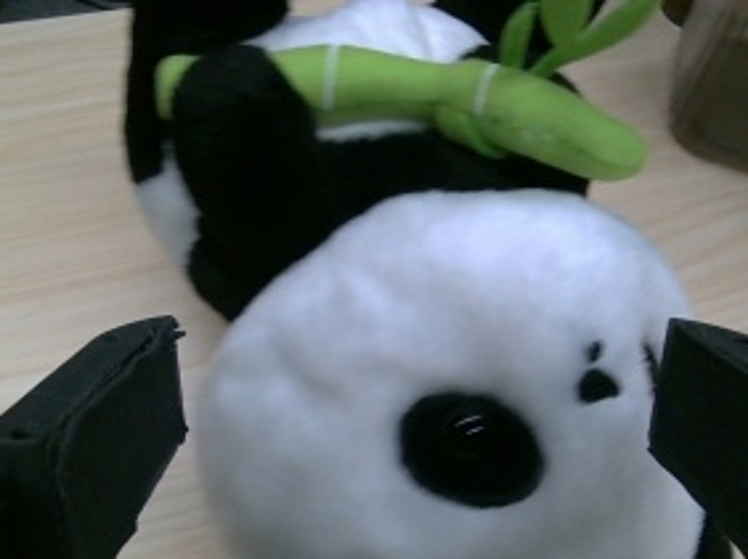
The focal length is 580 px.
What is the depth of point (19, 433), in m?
0.06
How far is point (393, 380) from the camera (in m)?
0.11
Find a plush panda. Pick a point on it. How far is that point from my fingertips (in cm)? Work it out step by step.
Where the fingertips would meet: pixel (415, 356), depth ≈ 11.4 cm
Plush panda: pixel (441, 496), depth ≈ 11.0 cm
Ahead = object depth - fingertip depth = 11.0 - 11.4 = -0.4 cm
Right of the fingertips ≈ 0.5 cm
Down from the fingertips ≈ 2.7 cm
Distance = √(ahead² + right² + down²) = √((-0.4)² + 0.5² + 2.7²) = 2.8 cm
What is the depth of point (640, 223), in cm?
27.0
